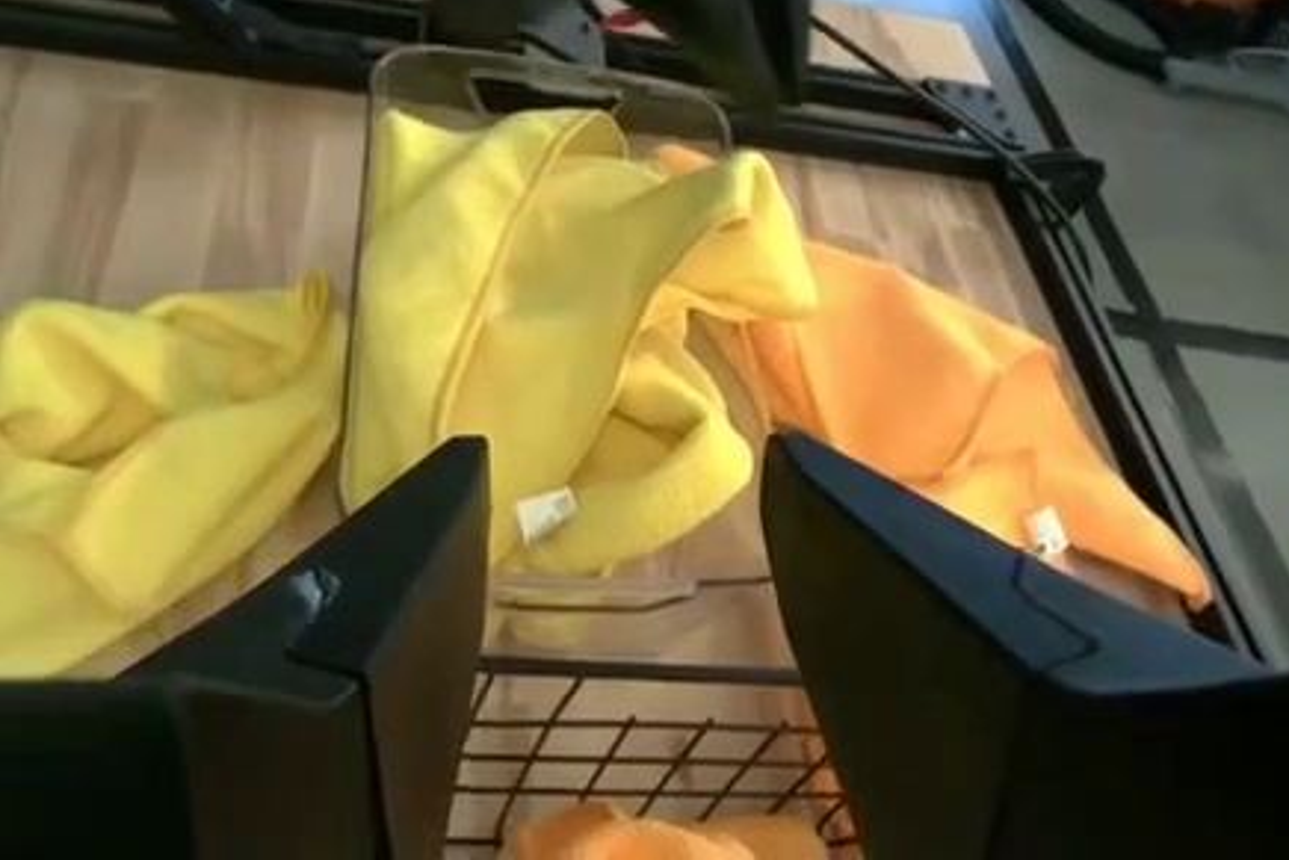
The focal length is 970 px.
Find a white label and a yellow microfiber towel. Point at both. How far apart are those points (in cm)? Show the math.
White label: at (548, 506), depth ≈ 34.2 cm
Yellow microfiber towel: at (548, 255), depth ≈ 36.7 cm
Gap in the image plane ≈ 9.0 cm
Depth gap = 36.7 - 34.2 = 2.5 cm
Total distance = √(gap in the image plane² + depth gap²) = √(9.0² + 2.5²) = 9.3 cm
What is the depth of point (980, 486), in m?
0.460
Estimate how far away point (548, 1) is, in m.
0.260
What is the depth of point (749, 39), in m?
0.312
